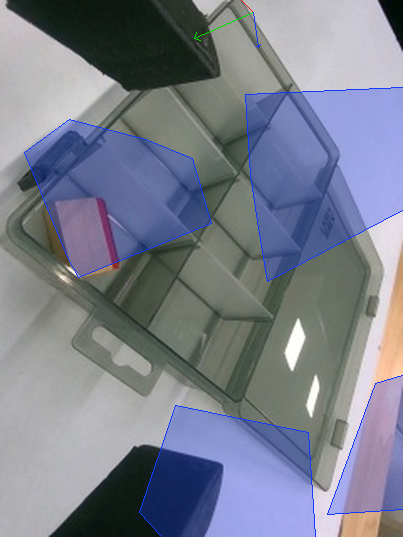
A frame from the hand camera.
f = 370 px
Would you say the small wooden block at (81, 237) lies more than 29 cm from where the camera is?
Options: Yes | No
No
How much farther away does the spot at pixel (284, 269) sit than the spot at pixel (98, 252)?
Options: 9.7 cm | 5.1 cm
5.1 cm
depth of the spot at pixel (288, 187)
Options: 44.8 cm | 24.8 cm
24.8 cm
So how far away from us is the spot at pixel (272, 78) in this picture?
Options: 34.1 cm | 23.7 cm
23.7 cm
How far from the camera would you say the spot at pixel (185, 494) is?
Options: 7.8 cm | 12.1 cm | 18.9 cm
7.8 cm
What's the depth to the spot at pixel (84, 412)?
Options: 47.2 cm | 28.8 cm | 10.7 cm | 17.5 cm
17.5 cm
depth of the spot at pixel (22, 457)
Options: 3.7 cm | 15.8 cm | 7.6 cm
15.8 cm
